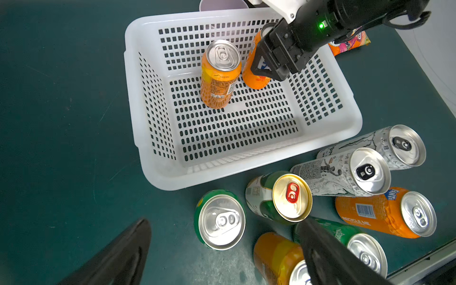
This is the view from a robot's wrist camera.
Which object is closer to the gripper's fingertips in 3D space, the grapefruit can @ (279,260) or the white perforated basket @ (198,144)? grapefruit can
In the photo, is the orange can @ (398,213) right or left of the grapefruit can @ (279,260)? right
moving the gripper 13cm forward: do the fingertips end up past the orange can @ (398,213)? Yes or no? Yes.
For moving the orange can @ (398,213) to the white perforated basket @ (198,144), state the direction in the image: up or down. up
